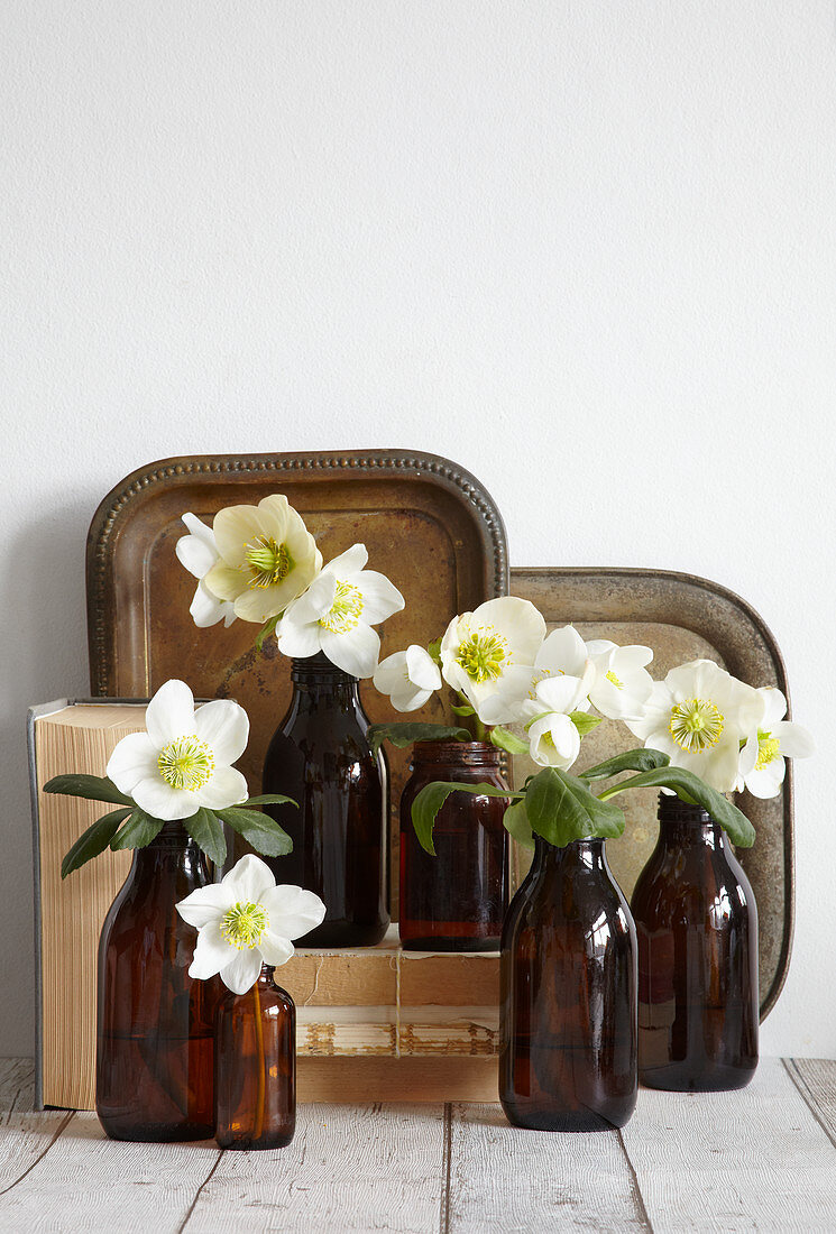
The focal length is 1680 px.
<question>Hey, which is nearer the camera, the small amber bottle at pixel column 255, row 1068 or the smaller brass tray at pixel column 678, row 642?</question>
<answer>small amber bottle</answer>
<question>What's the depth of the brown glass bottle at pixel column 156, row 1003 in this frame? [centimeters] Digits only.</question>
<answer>80.4</answer>
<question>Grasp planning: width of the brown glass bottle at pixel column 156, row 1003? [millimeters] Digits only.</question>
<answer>56</answer>
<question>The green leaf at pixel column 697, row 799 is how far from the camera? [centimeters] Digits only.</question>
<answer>81.7</answer>
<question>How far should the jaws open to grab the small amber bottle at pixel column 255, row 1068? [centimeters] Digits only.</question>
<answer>3.7</answer>
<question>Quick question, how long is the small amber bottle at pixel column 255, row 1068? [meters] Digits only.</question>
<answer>0.085</answer>
